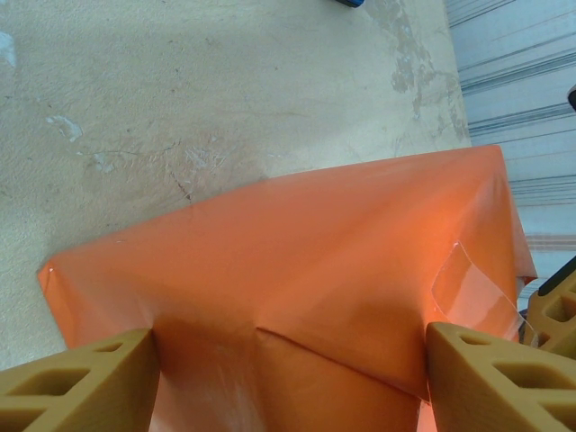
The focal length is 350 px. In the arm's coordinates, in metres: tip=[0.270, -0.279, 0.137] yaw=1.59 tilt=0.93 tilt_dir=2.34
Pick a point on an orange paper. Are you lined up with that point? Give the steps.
Orange paper: at (289, 292)
Going straight down, the gripper lands at: (287, 341)
Error right in the picture ≈ -0.019 m
Error up in the picture ≈ 0.015 m
Picture right, in the arm's axes = (cos(yaw), sin(yaw)) = (cos(1.59), sin(1.59)) = (-0.019, 1.000)
Picture up, in the arm's axes = (-sin(yaw), cos(yaw)) = (-1.000, -0.019)
Move = error right × picture right + error up × picture up = -0.019 × (-0.019, 1.000) + 0.015 × (-1.000, -0.019) = (-0.015, -0.019) m
Goal = tip + move = (0.270, -0.279) + (-0.015, -0.019) = (0.255, -0.298) m
Length of the move = √((-0.015)² + (-0.019)²) = 0.024 m
Lined up (within 0.02 m)? 0.024 ≥ 0.02, so no
